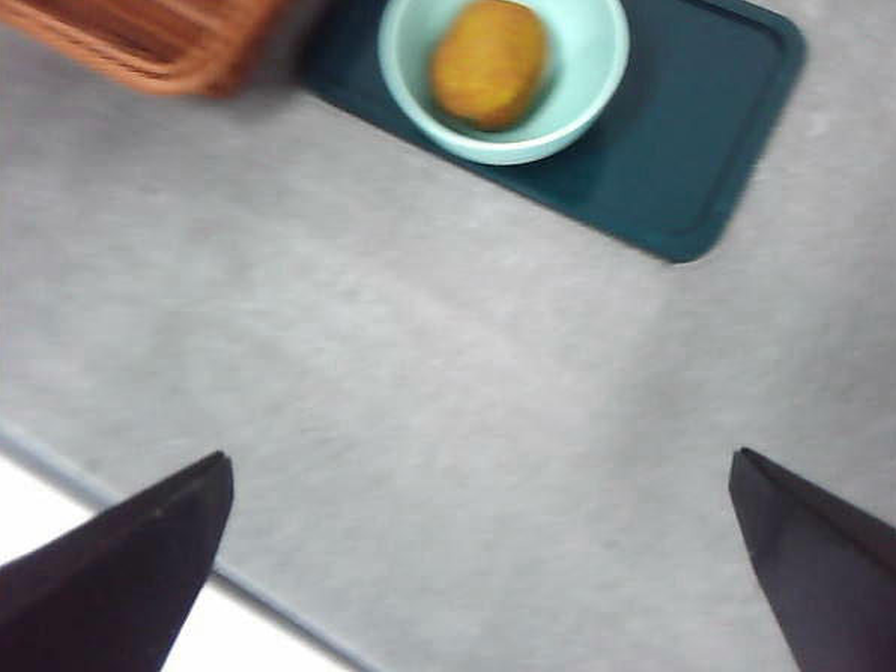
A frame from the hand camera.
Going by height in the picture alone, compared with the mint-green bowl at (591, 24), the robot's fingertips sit lower.
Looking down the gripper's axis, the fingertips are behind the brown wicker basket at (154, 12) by 35.3cm.
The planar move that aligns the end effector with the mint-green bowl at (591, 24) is 5.8cm to the right and 8.2cm up.
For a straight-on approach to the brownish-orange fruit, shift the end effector 0.4cm to the right and 6.4cm up.
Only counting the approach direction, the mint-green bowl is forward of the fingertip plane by 28.7cm.
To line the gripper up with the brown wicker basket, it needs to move 20.1cm to the left.
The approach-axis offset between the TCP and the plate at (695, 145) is 28.6cm.
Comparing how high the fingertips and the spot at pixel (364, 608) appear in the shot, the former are higher.
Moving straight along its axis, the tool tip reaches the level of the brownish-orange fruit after 27.2cm.
